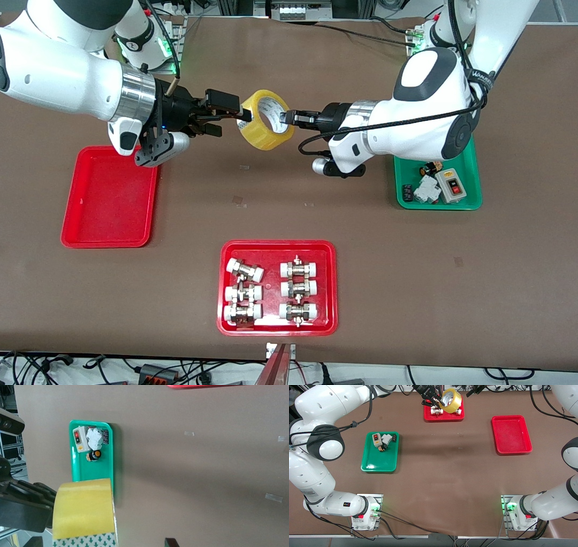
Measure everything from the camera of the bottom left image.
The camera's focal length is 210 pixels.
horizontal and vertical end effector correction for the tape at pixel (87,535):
1.5 cm left, then 0.5 cm up
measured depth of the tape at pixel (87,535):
16.5 cm
